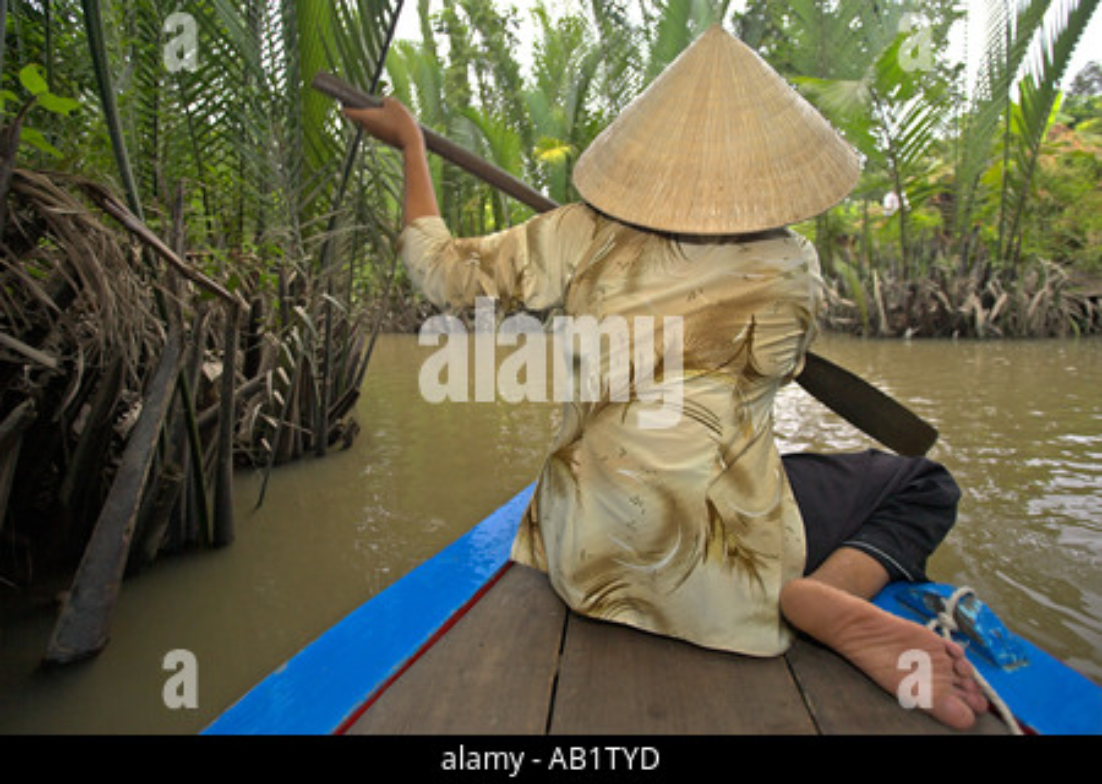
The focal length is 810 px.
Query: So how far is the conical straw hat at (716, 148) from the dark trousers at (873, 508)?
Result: 58.0 centimeters
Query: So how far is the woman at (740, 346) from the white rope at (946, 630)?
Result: 47.4 centimeters
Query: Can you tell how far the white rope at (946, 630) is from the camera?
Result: 108.3 centimeters
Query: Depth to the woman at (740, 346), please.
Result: 104.4 centimeters
